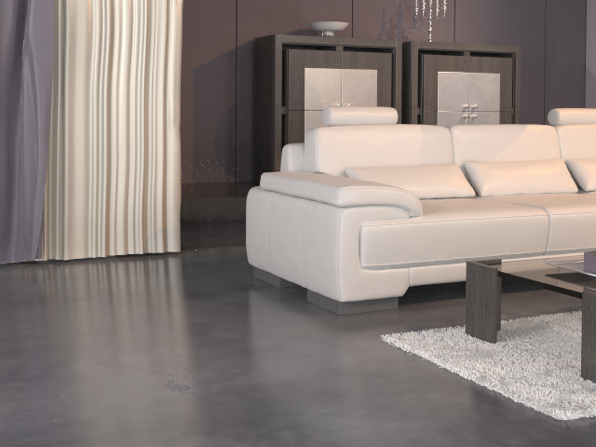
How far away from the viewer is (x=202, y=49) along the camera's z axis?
5897mm

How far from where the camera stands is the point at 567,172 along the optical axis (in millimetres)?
4583

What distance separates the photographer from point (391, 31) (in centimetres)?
662

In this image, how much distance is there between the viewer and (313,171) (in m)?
4.05

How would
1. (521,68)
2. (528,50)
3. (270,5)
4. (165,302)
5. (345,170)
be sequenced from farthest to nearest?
1. (528,50)
2. (521,68)
3. (270,5)
4. (345,170)
5. (165,302)

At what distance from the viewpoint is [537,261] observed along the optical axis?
3193 mm

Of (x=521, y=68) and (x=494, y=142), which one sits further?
(x=521, y=68)

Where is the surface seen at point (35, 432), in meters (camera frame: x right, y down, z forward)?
(-0.67, 0.54, 2.16)

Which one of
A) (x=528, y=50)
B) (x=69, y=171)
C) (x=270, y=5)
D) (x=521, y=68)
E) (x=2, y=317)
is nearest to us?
(x=2, y=317)

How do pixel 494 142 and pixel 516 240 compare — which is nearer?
pixel 516 240

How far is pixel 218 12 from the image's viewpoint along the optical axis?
592 centimetres

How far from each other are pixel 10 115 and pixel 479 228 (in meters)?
2.43

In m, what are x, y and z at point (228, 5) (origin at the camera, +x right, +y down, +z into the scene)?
(-0.51, -1.61, 5.95)

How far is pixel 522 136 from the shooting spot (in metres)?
4.59

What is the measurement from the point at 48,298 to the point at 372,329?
144 cm

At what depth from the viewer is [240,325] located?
3250mm

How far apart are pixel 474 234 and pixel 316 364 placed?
1.18 m

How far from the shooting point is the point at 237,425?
225 cm

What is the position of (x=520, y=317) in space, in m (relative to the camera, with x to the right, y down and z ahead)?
(0.90, 0.37, 3.47)

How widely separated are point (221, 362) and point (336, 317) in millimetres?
758

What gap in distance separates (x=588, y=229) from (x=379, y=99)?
2.53m

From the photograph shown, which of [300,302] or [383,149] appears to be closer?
[300,302]

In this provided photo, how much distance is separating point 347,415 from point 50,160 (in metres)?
2.68
